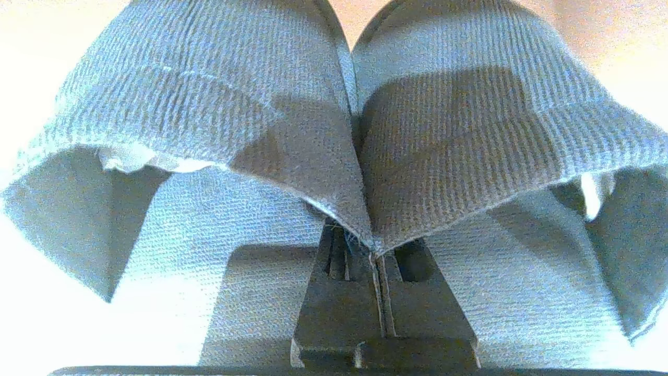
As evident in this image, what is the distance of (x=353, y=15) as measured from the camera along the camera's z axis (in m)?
0.273

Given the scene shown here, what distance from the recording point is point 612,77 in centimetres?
26.6

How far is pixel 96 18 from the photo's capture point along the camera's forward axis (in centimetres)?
25.9
